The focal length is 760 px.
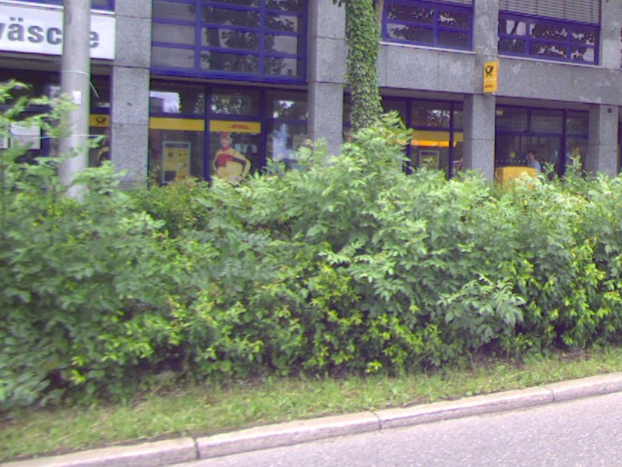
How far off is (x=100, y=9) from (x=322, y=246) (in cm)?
994

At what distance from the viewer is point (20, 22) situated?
13.6 m

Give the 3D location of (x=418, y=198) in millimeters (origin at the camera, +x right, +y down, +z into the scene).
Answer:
(876, -269, 6213)

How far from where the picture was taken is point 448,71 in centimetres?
1650

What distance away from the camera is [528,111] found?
67.5 feet

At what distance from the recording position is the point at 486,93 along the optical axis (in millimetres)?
16937

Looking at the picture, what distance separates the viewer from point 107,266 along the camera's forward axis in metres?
5.00

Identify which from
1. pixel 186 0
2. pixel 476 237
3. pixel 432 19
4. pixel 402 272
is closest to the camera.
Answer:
pixel 402 272

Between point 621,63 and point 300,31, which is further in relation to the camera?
point 621,63

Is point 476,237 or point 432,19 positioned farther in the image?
point 432,19

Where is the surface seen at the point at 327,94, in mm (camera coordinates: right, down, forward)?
(352, -2725, 15719)

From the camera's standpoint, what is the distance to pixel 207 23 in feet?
50.5

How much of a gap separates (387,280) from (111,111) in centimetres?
1007

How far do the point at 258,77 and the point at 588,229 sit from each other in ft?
40.9

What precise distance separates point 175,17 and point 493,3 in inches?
274

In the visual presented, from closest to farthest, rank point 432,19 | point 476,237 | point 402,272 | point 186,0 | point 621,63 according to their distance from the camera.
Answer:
point 402,272 < point 476,237 < point 186,0 < point 432,19 < point 621,63

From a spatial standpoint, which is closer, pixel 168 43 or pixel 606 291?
pixel 606 291

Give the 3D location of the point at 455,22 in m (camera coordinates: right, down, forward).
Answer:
(3.21, -4.55, 16.68)

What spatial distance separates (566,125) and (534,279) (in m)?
16.4

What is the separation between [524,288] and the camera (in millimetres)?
5899

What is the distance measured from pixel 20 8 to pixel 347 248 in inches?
399

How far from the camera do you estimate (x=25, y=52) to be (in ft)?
45.5

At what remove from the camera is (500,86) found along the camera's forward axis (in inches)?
670
